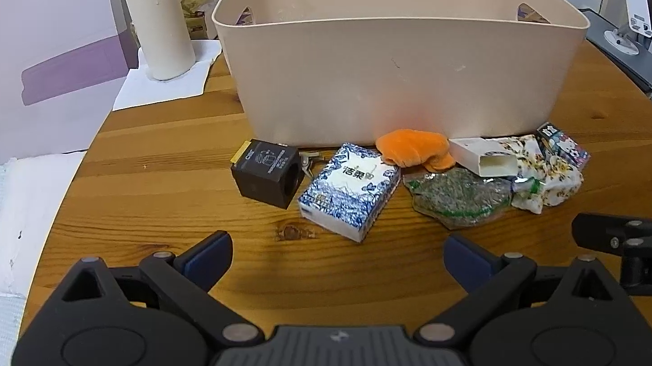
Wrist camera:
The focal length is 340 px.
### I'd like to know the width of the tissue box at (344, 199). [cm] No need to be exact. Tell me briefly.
Approximately 5 cm.

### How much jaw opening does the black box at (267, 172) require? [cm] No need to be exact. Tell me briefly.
About 5 cm, judging by the image.

